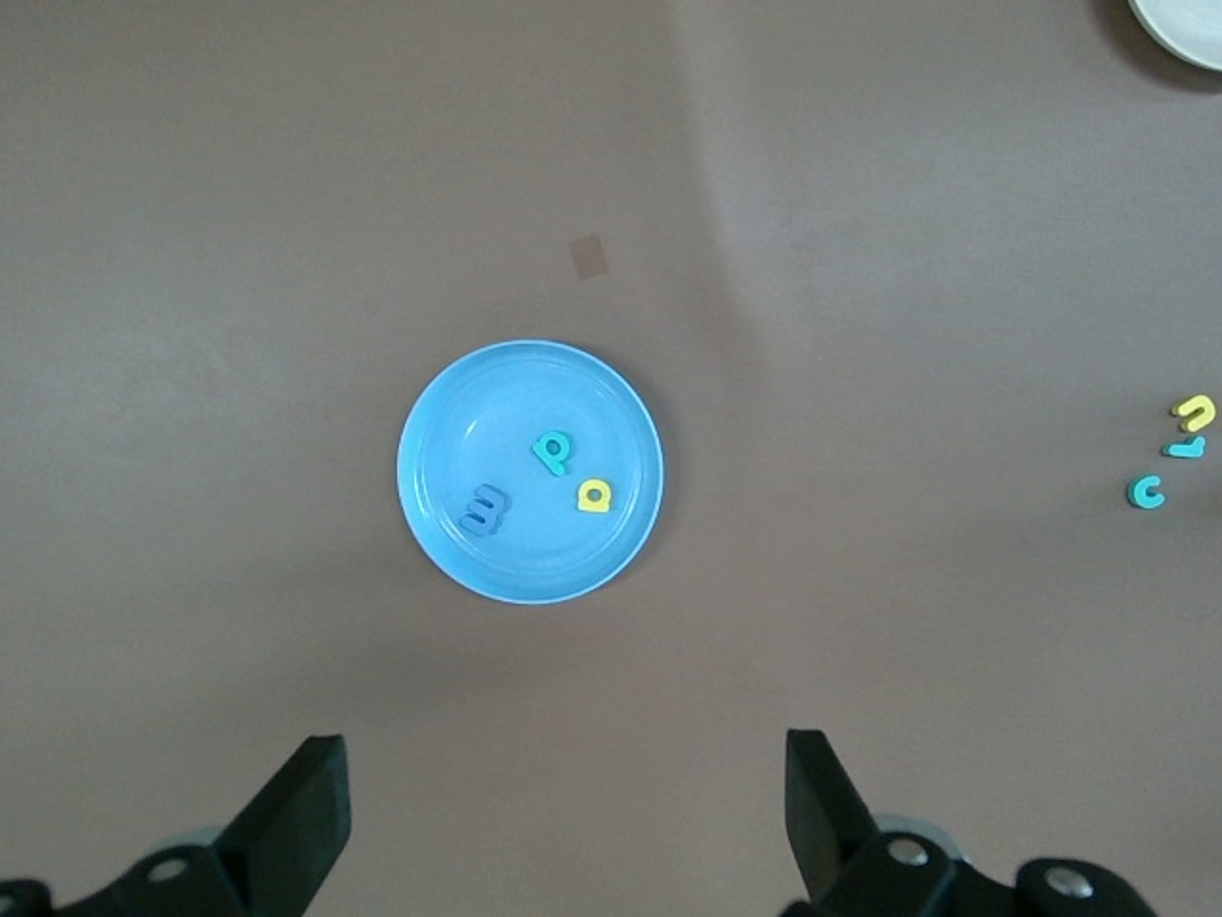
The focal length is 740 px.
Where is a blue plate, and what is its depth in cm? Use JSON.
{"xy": [527, 447], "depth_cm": 56.7}
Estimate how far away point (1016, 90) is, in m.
0.534
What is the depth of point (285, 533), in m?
0.582
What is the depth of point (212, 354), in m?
0.566
